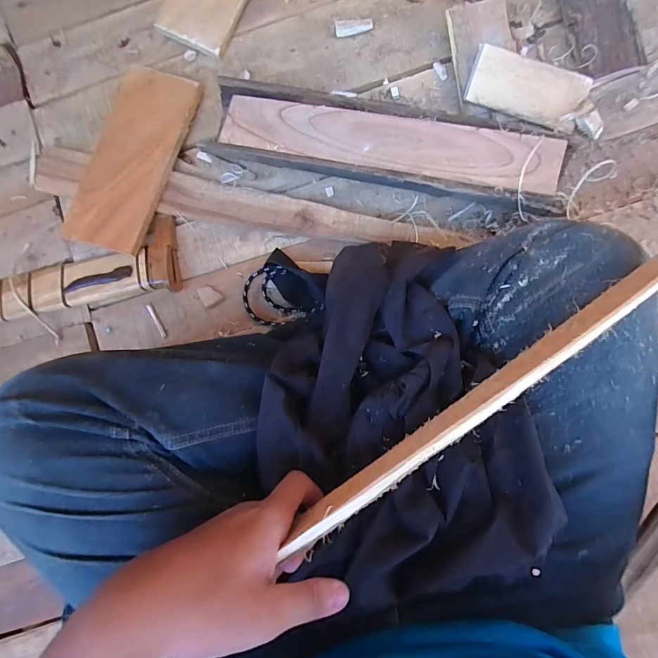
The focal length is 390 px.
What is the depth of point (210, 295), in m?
0.503
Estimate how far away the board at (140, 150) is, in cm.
49.2
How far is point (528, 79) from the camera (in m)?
0.468
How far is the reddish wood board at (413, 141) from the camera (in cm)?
44.7
